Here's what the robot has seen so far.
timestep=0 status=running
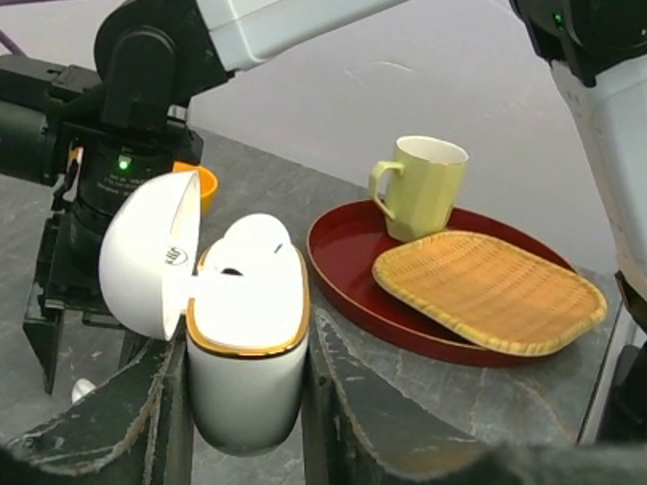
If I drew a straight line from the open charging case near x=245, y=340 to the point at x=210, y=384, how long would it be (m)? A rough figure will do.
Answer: 0.01 meters
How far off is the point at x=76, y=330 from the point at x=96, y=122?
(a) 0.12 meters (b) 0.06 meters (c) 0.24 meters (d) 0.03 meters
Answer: (c)
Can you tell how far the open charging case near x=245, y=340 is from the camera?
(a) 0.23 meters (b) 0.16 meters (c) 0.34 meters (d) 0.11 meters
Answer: (d)
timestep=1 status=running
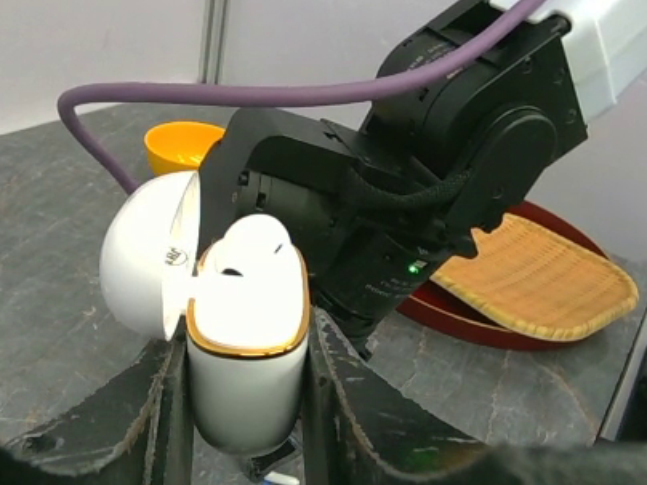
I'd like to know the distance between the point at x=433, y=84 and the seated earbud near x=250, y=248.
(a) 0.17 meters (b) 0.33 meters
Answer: (a)
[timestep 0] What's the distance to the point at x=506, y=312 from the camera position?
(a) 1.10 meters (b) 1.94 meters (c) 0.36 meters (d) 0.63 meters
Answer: (d)
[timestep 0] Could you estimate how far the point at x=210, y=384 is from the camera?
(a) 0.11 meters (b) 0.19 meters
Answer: (a)
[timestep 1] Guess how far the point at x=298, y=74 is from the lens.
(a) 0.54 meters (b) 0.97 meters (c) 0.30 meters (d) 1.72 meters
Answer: (b)
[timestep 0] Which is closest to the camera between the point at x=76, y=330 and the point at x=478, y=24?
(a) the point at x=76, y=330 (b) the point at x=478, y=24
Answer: (a)
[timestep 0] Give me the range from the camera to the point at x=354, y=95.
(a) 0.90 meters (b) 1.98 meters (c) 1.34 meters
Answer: (a)
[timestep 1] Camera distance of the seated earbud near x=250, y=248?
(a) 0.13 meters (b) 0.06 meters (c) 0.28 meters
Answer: (a)
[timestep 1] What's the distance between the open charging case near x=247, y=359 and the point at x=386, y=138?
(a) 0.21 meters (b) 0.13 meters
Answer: (a)
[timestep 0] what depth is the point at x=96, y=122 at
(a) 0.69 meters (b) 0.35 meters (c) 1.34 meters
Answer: (b)
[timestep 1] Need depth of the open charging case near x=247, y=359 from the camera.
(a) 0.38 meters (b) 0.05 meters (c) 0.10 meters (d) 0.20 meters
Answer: (c)
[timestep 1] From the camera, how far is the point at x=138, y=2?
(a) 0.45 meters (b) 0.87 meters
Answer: (b)
